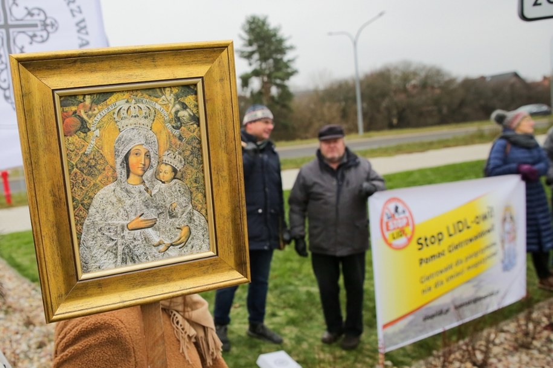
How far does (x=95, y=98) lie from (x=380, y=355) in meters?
2.90

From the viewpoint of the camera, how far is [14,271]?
6.05 meters

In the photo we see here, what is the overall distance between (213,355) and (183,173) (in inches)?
29.8

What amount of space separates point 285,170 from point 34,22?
40.7 feet

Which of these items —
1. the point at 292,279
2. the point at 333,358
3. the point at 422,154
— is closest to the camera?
the point at 333,358

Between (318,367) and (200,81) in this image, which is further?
(318,367)

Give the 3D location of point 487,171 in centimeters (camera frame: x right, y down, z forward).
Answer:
(214, -13, 498)

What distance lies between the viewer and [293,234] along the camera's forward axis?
13.3 ft

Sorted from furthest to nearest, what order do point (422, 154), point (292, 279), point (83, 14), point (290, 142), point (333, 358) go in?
1. point (290, 142)
2. point (422, 154)
3. point (292, 279)
4. point (333, 358)
5. point (83, 14)

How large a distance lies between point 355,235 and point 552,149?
10.3ft

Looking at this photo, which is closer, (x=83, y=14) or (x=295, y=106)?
(x=83, y=14)

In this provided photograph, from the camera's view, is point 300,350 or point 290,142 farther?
point 290,142

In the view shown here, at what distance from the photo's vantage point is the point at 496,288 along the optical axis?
4.27 meters

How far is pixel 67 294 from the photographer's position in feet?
4.00

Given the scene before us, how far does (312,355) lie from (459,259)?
1.39 meters

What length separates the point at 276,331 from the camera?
14.4 feet

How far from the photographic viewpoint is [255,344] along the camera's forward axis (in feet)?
13.5

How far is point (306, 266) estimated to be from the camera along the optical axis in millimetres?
6020

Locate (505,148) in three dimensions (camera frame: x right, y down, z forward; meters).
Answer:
(2.31, -0.36, 4.96)

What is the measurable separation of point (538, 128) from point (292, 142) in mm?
12801

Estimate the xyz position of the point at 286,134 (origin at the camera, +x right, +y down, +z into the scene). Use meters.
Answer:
(0.65, -3.13, 31.22)

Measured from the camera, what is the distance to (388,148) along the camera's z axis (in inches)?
752

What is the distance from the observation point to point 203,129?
51.1 inches
